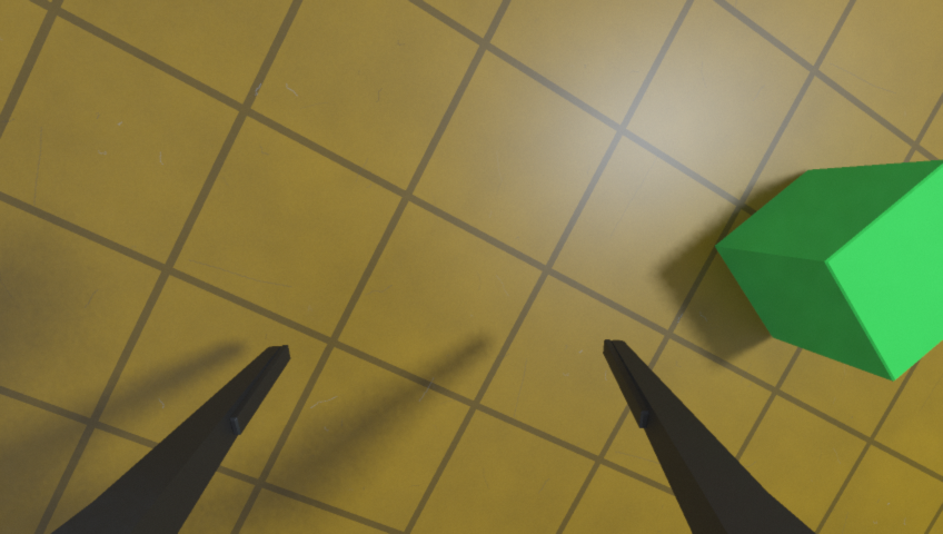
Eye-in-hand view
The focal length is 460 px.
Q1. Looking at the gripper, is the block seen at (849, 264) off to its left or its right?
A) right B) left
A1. A

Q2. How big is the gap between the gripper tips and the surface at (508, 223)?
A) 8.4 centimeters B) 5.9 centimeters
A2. B

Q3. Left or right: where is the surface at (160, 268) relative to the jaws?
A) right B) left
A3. B

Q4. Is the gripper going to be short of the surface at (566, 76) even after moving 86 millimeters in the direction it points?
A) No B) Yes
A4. A

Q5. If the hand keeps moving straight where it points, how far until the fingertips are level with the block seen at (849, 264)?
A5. 1.3 centimeters

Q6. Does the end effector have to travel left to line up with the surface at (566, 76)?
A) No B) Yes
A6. A

